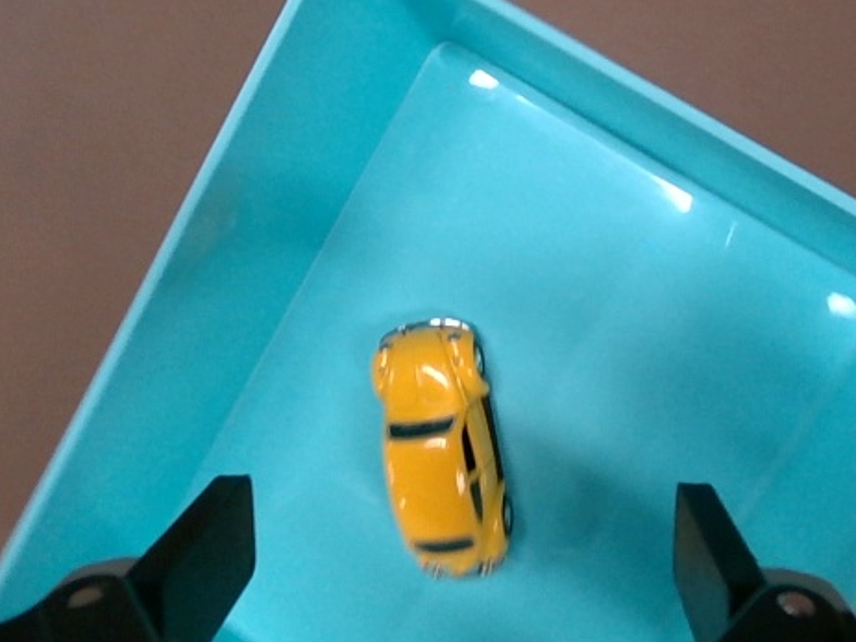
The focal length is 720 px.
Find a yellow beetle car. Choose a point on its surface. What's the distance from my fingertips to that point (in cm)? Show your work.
Where the fingertips would meet: at (465, 523), depth ≈ 16.4 cm
Yellow beetle car: at (444, 476), depth ≈ 29.0 cm
Ahead = object depth - fingertip depth = 29.0 - 16.4 = 12.6 cm
Right of the fingertips ≈ -1.6 cm
Down from the fingertips ≈ 2.8 cm
Straight-line distance = √(ahead² + right² + down²) = √(12.6² + (-1.6)² + 2.8²) = 13.0 cm
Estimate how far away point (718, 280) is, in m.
0.302
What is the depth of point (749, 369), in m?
0.300
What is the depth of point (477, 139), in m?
0.321
